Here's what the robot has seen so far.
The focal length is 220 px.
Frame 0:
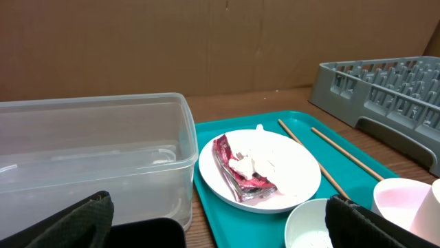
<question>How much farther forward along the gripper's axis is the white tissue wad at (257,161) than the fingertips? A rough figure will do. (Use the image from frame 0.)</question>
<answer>Roughly 20 centimetres</answer>
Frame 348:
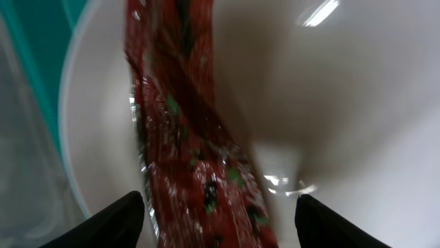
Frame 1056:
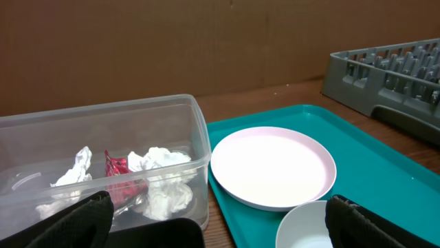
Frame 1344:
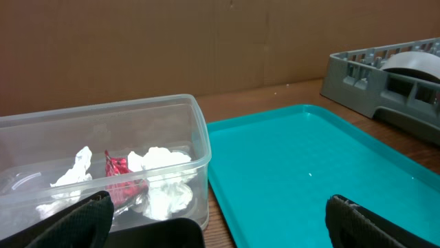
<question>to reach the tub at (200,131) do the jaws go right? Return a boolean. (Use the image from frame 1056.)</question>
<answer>False</answer>
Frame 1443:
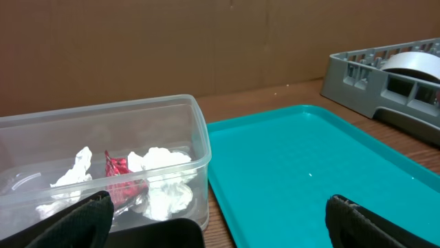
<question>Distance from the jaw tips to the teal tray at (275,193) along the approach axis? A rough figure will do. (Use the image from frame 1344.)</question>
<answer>Roughly 17 centimetres</answer>
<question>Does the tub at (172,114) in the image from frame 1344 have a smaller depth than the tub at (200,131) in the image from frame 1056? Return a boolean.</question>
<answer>False</answer>
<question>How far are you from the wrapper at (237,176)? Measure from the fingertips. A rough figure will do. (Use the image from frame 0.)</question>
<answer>Roughly 23 centimetres</answer>
